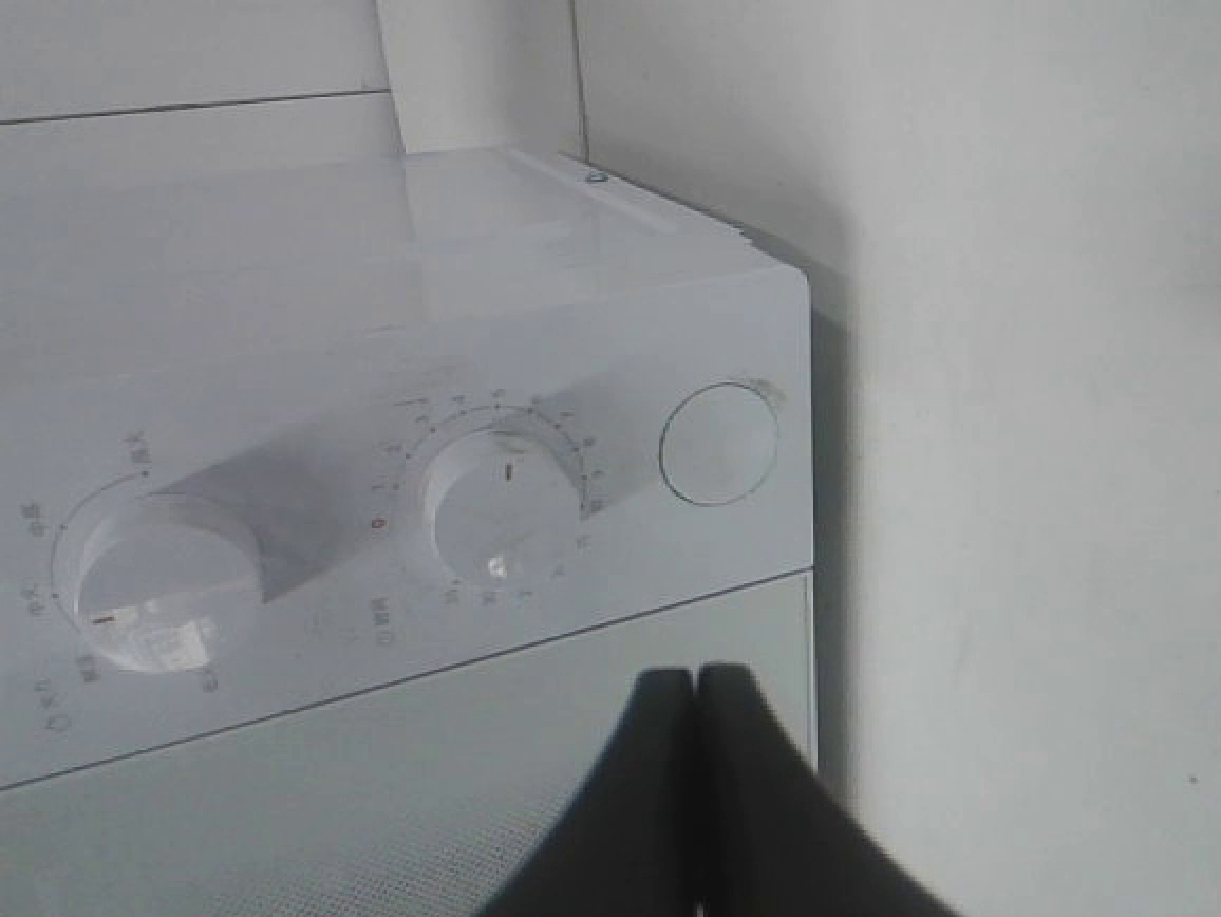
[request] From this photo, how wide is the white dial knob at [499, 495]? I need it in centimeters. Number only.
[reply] 3.7
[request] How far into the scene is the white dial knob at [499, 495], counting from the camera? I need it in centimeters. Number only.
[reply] 24.9
